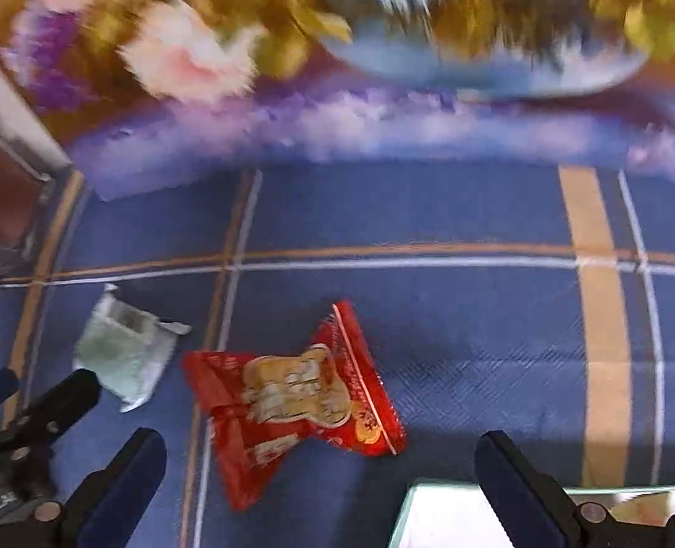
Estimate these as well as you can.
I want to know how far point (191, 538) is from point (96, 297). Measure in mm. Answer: 190 mm
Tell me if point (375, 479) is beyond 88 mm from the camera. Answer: yes
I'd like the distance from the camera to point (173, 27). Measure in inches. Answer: 6.3 in
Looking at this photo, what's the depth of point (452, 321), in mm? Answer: 178 mm
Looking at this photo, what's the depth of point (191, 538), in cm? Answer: 16.1 cm
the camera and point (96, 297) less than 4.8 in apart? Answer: no
